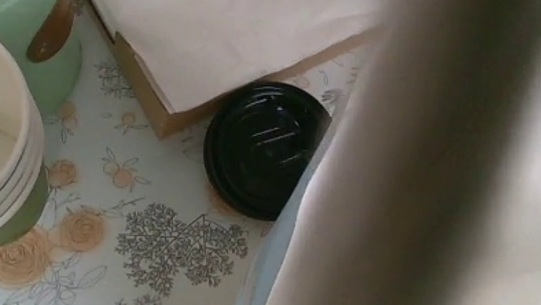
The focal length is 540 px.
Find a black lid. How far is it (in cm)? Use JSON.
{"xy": [268, 127], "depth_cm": 35.6}
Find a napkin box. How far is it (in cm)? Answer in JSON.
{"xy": [162, 120], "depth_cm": 33.8}
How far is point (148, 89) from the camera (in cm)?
33.6
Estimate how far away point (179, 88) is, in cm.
32.1
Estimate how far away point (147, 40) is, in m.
0.34
